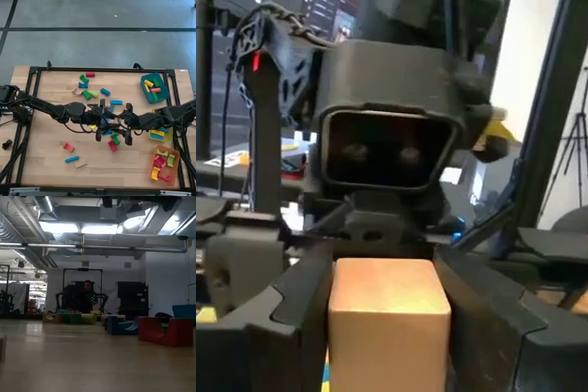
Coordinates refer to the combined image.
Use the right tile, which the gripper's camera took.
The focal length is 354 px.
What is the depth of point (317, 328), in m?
0.077
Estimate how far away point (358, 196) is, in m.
0.149
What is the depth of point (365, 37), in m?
0.173
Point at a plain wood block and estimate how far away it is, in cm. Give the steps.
Pixel: (386, 319)
Edges: (329, 325), (450, 325)
Size in pixels = 450 − 329 = 121 px
Actual size ≈ 2.9 cm
Distance = focal length × actual size / size in pixels = 354 × 2.9 / 121 = 8.5 cm
